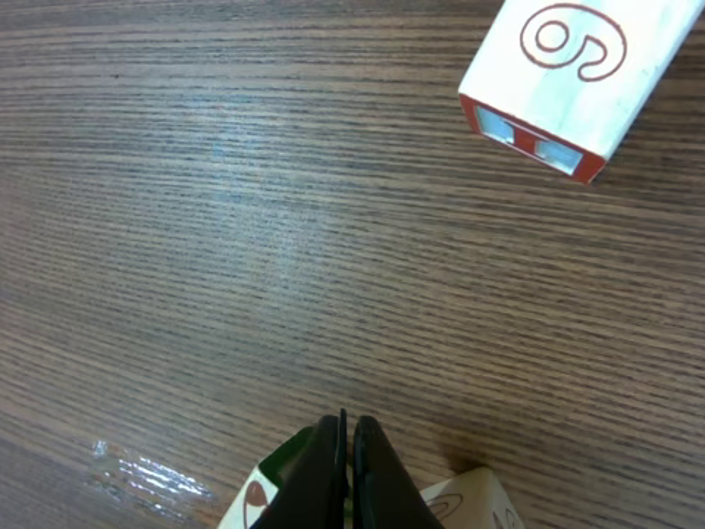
[INFO] depth of the spot at (x=294, y=500): 0.061 metres
[INFO] est. distance the spot at (x=611, y=278) to the spot at (x=688, y=78): 0.045 metres
[INFO] viewer distance to the spot at (x=200, y=56): 0.143 metres
[INFO] the spot at (x=422, y=169) depth: 0.121 metres
[INFO] depth to the spot at (x=611, y=278): 0.107 metres
[INFO] true distance the spot at (x=422, y=169) to the spot at (x=9, y=63): 0.161 metres
[INFO] depth reading for the spot at (x=688, y=78): 0.101 metres
